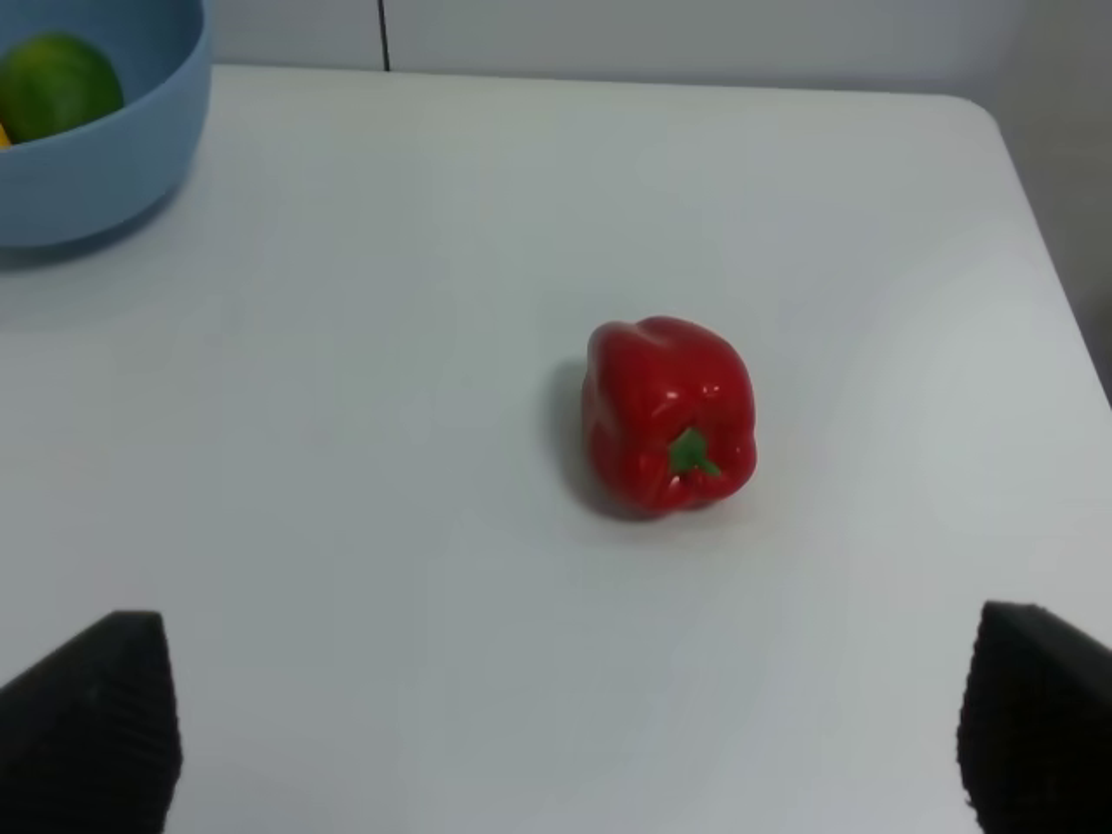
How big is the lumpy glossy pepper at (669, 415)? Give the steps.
Physical span ≈ 8.8 cm
Endpoints: (661, 316), (677, 510)
Apparent span = √((677 − 661)² + (510 − 316)²) = 195 px
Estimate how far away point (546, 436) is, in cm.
48.5
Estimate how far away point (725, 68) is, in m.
0.663
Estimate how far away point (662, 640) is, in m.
0.419
